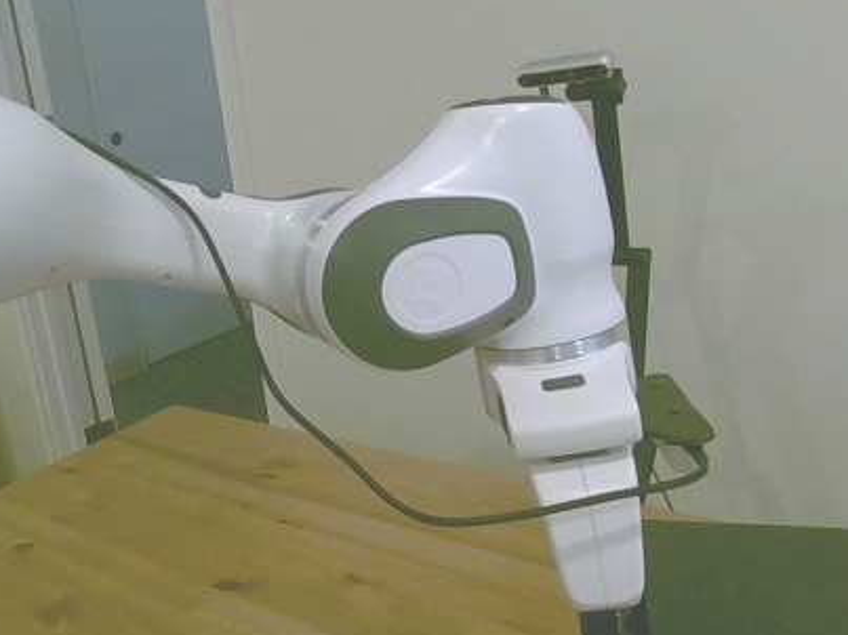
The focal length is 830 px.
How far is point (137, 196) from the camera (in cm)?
46.8
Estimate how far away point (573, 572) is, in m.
0.403
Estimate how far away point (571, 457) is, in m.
0.410
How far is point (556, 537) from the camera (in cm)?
40.3
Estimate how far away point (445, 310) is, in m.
0.401
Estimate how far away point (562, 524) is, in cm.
40.1
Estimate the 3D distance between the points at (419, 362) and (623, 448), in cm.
10.7
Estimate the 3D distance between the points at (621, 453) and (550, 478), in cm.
3.6
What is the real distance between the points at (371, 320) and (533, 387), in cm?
9.9
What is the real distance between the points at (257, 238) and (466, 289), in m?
0.152
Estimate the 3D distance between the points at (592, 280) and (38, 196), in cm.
28.0
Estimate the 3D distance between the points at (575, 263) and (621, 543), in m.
0.140
